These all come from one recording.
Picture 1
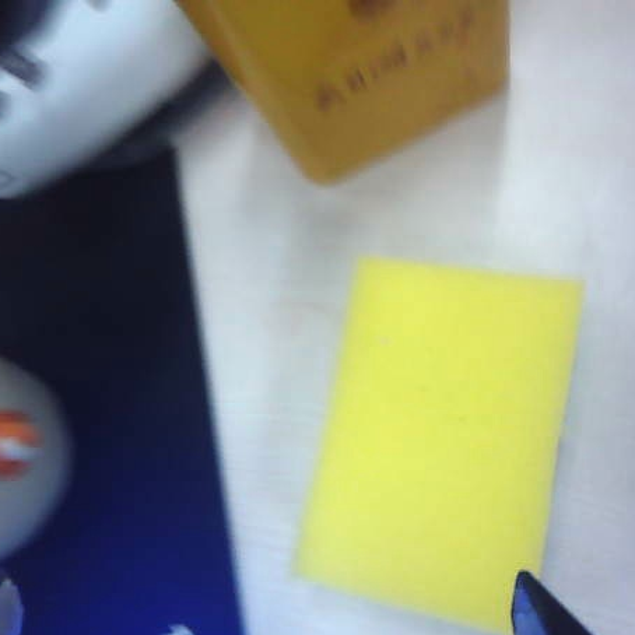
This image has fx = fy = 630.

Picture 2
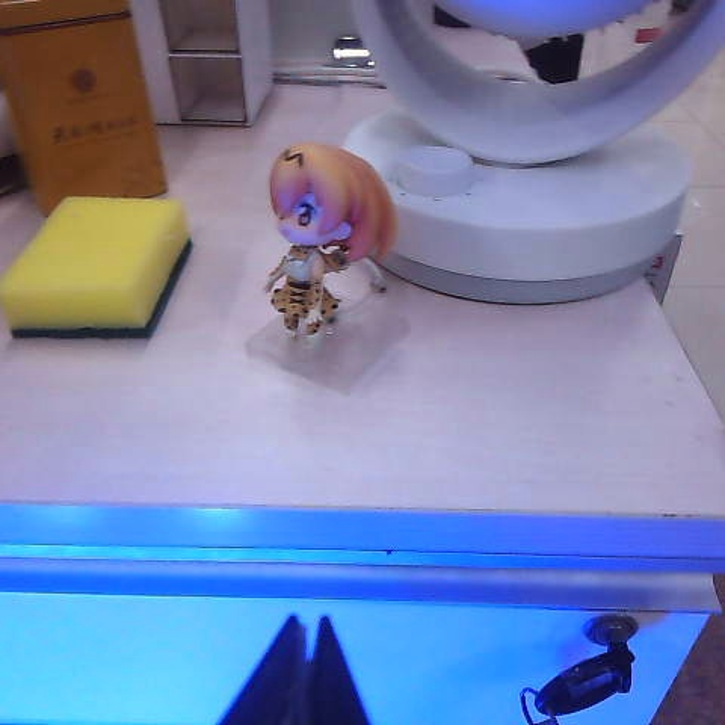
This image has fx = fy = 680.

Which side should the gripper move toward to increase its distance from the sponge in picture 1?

Left.

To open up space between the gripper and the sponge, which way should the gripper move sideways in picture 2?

Right.

